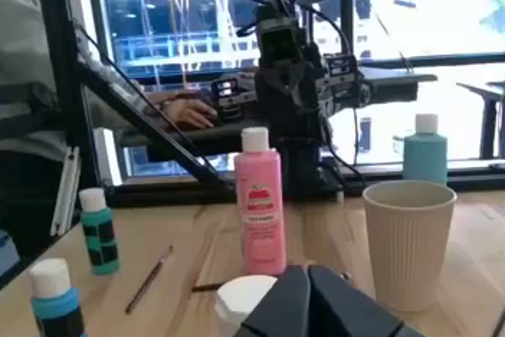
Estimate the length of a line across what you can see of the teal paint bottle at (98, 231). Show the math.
Actual size: about 10.3 cm
Opposite edges: (92, 189), (105, 275)
Apparent size = sqrt((105 - 92)^2 + (275 - 189)^2) = 87 px
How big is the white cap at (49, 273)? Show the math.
Actual size: about 2.8 cm
Opposite edges: (47, 260), (53, 297)
Apparent size = sqrt((53 - 47)^2 + (297 - 260)^2) = 37 px
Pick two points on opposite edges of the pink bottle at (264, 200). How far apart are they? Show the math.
Actual size: about 4.6 cm
Opposite edges: (238, 202), (281, 200)
Apparent size = sqrt((281 - 238)^2 + (202 - 200)^2) = 43 px
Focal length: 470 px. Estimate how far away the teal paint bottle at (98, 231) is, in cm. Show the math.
Depth = focal length * actual size / apparent size = 470 * 10.3 / 87 = 55.6 cm
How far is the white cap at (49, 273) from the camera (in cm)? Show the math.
Depth = focal length * actual size / apparent size = 470 * 2.8 / 37 = 35.6 cm
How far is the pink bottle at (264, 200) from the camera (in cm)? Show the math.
Depth = focal length * actual size / apparent size = 470 * 4.6 / 43 = 50.3 cm
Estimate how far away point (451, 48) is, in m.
3.596
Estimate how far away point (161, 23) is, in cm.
359.2
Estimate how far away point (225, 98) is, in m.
0.633
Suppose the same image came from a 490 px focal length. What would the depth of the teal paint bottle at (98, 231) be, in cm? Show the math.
Depth = focal length * actual size / apparent size = 490 * 10.3 / 87 = 58.0 cm
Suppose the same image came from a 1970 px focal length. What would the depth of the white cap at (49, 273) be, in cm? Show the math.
Depth = focal length * actual size / apparent size = 1970 * 2.8 / 37 = 149.1 cm
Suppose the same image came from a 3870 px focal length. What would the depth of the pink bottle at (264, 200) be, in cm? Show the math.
Depth = focal length * actual size / apparent size = 3870 * 4.6 / 43 = 414.0 cm
